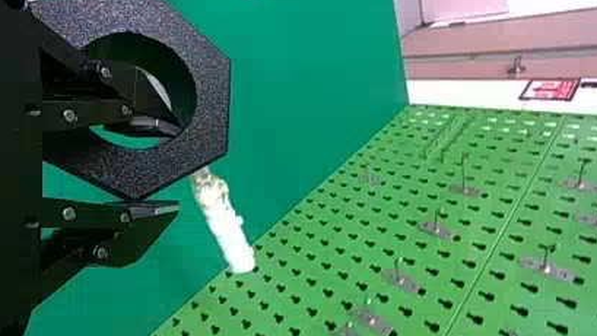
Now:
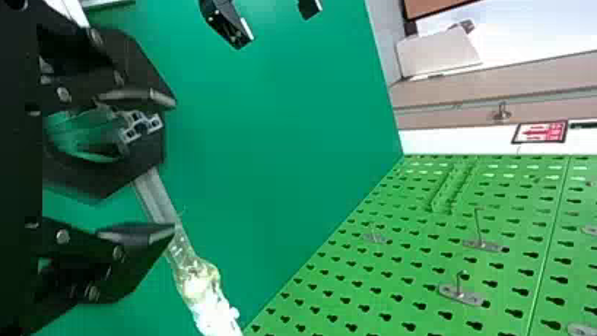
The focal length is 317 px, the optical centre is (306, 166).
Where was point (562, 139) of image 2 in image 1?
[570, 98]
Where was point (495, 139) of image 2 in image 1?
[503, 94]
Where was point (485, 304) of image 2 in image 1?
[456, 238]
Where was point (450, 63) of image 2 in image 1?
[474, 10]
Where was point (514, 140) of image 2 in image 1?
[522, 97]
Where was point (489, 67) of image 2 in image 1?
[516, 17]
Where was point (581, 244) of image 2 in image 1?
[552, 194]
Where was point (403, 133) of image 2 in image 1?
[411, 83]
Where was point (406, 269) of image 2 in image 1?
[394, 207]
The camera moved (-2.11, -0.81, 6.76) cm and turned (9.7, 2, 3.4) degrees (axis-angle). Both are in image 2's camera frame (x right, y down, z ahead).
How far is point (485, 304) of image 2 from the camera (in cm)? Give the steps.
In image 1: (456, 238)
Lens distortion: small
With the camera's turn undone = (456, 238) rotated by (-9.7, -2, -3.4) degrees = (456, 286)
Shift in x = 456 − 485 = -29 px
Pixels from centre = 456 − 306 = 150 px
Depth = (focal length × move right − pixels from centre × move ahead) ÷ shift = (317 × (-2.11) − 150 × 6.76) ÷ (-29) = (-668.87 − 1014) ÷ (-29) = -1682.87 ÷ (-29) = 58.0 cm
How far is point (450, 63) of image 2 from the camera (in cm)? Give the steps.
In image 1: (474, 10)
Lens distortion: small
With the camera's turn undone = (474, 10) rotated by (-9.7, -2, -3.4) degrees = (442, 66)
Shift in x = 442 − 450 = -8 px, too small to triangulate
Depth ≈ 239.9 cm
